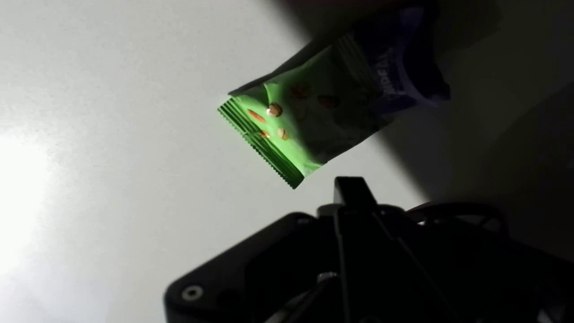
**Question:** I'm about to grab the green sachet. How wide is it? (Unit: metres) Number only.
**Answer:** 0.096

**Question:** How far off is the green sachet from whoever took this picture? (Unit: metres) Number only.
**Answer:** 0.216

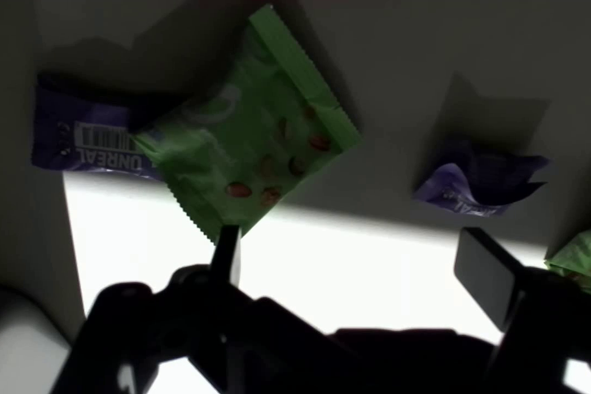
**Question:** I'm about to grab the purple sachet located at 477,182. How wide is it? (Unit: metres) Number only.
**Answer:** 0.039

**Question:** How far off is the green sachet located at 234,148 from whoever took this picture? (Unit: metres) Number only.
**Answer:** 0.197

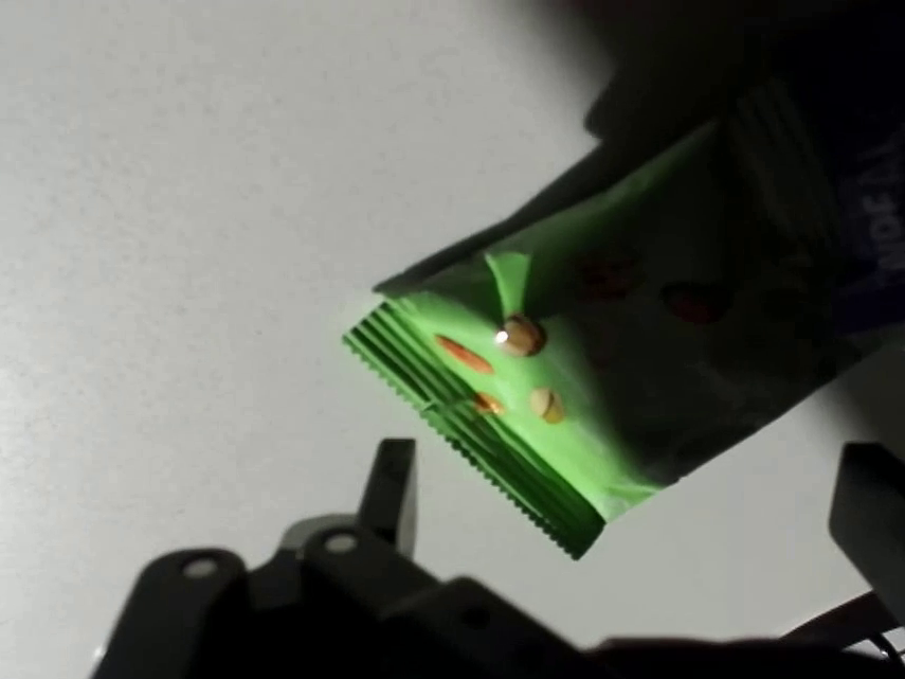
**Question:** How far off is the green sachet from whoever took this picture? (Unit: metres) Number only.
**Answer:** 0.159

